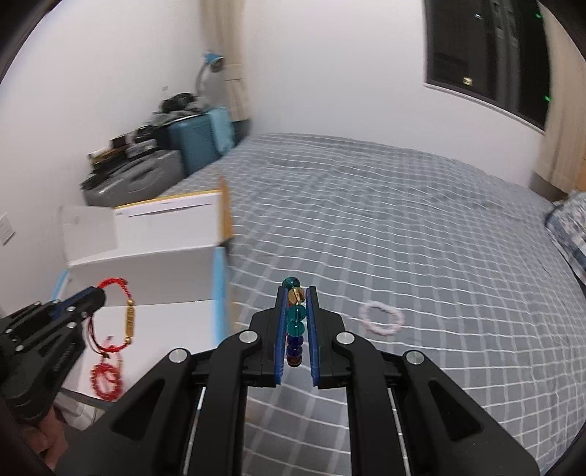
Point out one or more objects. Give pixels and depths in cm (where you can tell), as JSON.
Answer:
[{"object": "multicoloured bead bracelet", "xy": [295, 319]}, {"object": "grey checked bedspread", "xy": [402, 227], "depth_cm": 59.4}, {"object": "pillow", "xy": [572, 227]}, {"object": "red bead bracelet", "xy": [106, 378]}, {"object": "pale pink bead bracelet", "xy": [380, 317]}]

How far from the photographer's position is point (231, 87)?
3.193 ft

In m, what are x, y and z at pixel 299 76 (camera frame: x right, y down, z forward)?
(0.000, -0.849, 0.965)

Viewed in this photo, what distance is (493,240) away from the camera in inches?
21.06

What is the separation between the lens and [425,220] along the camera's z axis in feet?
2.04

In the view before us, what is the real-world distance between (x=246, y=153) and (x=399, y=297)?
929mm

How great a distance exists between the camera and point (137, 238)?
0.48 meters

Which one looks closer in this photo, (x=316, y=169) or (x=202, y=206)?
(x=202, y=206)

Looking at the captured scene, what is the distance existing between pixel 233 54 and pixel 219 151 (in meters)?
0.58

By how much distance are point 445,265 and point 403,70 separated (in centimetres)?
94.5

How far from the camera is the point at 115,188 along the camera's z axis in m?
0.60

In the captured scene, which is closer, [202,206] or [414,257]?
[414,257]

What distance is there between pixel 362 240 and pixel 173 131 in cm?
93.0

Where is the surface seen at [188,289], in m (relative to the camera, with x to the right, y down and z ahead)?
(-0.193, 0.088, 0.353)

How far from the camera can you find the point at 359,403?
44 mm

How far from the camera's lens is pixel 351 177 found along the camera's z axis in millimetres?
848

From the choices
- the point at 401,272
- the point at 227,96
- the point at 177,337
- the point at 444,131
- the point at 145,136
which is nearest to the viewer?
the point at 177,337

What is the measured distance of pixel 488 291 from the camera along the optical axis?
1.232 feet
